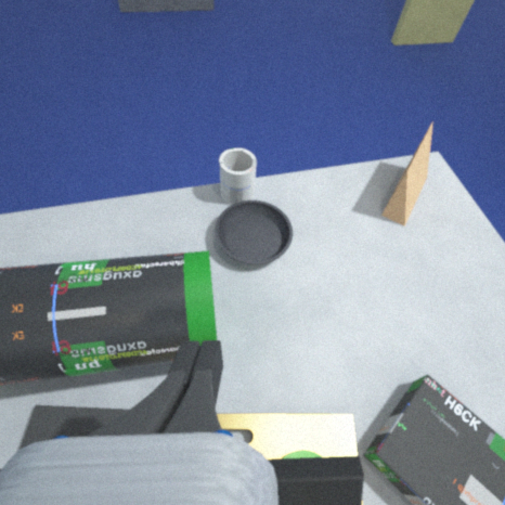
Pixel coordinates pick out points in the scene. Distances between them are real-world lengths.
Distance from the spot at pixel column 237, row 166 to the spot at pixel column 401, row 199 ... 14.6 cm
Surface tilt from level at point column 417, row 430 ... 0°
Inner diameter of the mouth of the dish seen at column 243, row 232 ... 5.8 cm
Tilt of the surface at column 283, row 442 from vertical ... 90°
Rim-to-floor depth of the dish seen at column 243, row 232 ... 1.0 cm
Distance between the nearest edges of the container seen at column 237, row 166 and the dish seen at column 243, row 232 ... 0.6 cm
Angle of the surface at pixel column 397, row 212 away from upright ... 0°
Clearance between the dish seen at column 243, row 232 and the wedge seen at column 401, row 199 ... 9.2 cm
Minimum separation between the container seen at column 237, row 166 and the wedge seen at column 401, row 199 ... 12.1 cm
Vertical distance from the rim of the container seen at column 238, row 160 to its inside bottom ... 3.5 cm
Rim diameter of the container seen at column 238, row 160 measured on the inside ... 2.5 cm
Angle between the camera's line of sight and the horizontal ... 58°
